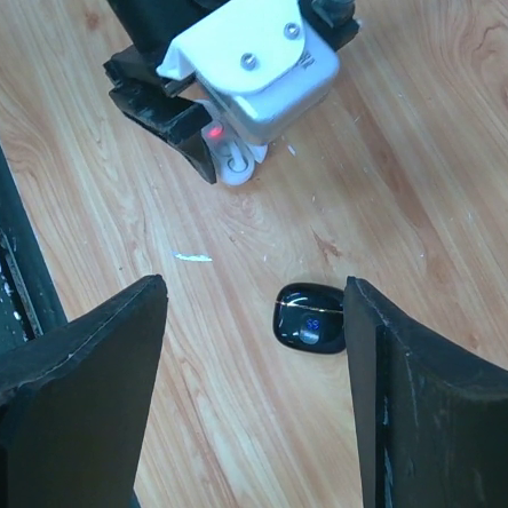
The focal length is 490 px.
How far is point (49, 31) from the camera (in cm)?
40.3
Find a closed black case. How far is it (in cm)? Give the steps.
Pixel: (308, 319)
Endpoints: (308, 283), (308, 351)
Apparent size = 351 − 283 = 68 px
True size ≈ 4.4 cm
Depth = focal length × true size / apparent size = 490 × 4.4 / 68 = 31.7 cm
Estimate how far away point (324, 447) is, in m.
0.330
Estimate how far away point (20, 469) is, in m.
0.065
